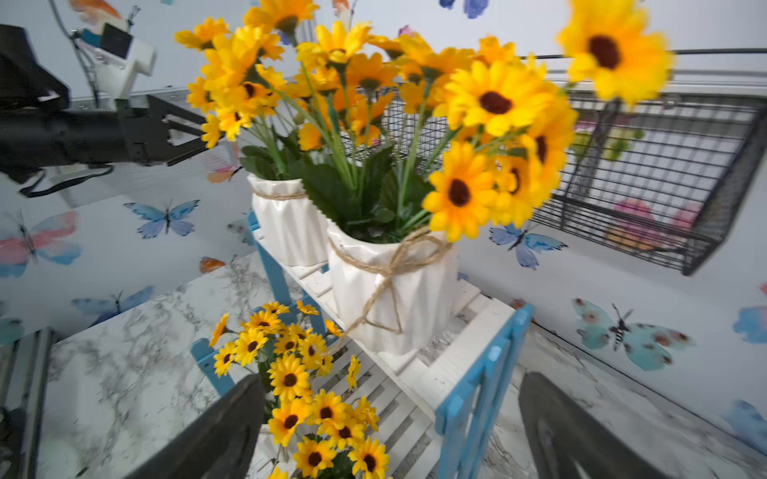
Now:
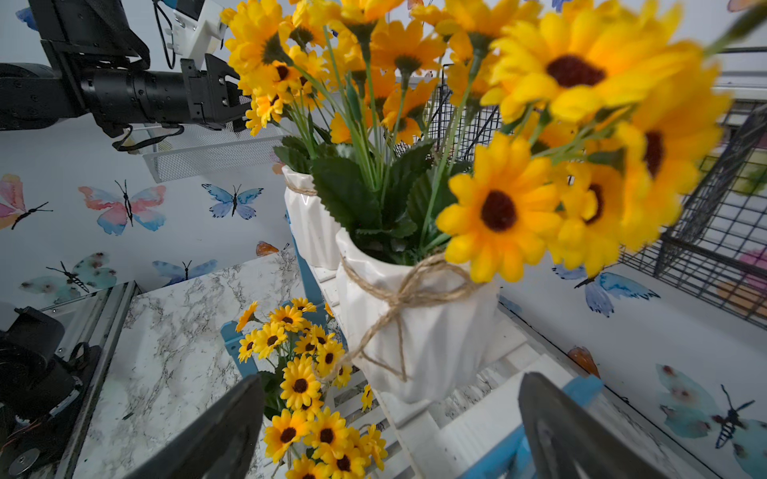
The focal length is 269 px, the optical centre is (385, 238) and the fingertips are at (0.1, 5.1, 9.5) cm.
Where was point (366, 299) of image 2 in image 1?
[362, 276]
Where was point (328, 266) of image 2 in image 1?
[304, 263]
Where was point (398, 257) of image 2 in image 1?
[379, 240]
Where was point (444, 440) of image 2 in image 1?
[433, 373]
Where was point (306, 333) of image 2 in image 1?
[282, 334]
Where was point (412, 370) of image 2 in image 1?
[404, 325]
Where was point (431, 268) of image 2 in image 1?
[413, 241]
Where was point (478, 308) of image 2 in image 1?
[447, 267]
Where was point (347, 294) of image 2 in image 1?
[344, 276]
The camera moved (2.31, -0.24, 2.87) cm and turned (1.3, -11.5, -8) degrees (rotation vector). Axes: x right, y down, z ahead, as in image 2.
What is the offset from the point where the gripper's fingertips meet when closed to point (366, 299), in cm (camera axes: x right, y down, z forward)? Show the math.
Match in image 1: (362, 276)
Lens distortion: small
With the camera's turn undone = (362, 276) rotated by (-1.3, 11.5, 8) degrees = (410, 282)
Disparity in x = 410 - 366 = 44 px
Pixels from centre = 410 - 385 = 25 px
Depth = (focal length × move right - pixels from centre × move ahead) / disparity = (269 × 2.31 - 25 × 2.87) / 44 = (621.39 - 71.75) / 44 = 549.64 / 44 = 12.5 cm
Right of the camera = (x - centre x) × depth / focal length = (366 - 385) × 12.5 / 269 = -0.9 cm
Down from the camera = (y - centre y) × depth / focal length = (299 - 238) × 12.5 / 269 = 2.8 cm
Offset = (right, down, depth) - fingertips = (-0.9, 2.8, 12.5) - (0.1, 5.1, 9.5) = (-1.0, -2.3, 3.0) cm
Between the fingers? no
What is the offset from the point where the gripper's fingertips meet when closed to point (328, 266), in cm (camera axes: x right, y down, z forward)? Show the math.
Match in image 1: (304, 263)
Lens distortion: small
With the camera's turn undone = (304, 263) rotated by (-1.3, 11.5, 8) degrees = (357, 261)
Disparity in x = 357 - 328 = 29 px
Pixels from centre = 357 - 385 = -28 px
Depth = (focal length × move right - pixels from centre × move ahead) / disparity = (269 × 2.31 - (-28) × 2.87) / 29 = (621.39 - (-80.36)) / 29 = 701.75 / 29 = 24.2 cm
Right of the camera = (x - centre x) × depth / focal length = (328 - 385) × 24.2 / 269 = -5.1 cm
Down from the camera = (y - centre y) × depth / focal length = (266 - 238) × 24.2 / 269 = 2.5 cm
Offset = (right, down, depth) - fingertips = (-5.1, 2.5, 24.2) - (0.1, 5.1, 9.5) = (-5.2, -2.6, 14.7) cm
Between the fingers? no
